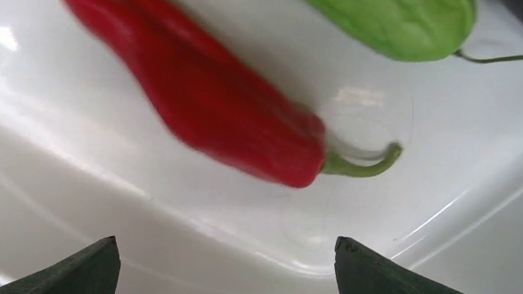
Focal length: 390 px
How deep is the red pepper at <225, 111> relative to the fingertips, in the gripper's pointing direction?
About 4.9 centimetres

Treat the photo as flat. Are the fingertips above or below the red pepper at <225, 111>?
Below

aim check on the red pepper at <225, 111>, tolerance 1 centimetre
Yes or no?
No

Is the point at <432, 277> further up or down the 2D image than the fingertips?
Down

